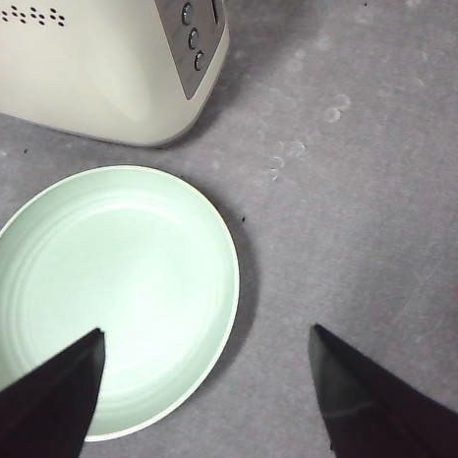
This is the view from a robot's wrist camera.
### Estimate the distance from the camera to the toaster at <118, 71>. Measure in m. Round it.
about 0.29 metres

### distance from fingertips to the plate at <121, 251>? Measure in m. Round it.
about 0.24 metres

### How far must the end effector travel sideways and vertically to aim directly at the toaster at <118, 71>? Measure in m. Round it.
0.06 metres left and 0.07 metres up

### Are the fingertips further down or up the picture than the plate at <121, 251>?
down

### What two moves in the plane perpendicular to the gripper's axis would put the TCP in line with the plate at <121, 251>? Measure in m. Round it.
0.07 metres left and 0.07 metres down

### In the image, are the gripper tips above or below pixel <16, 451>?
above

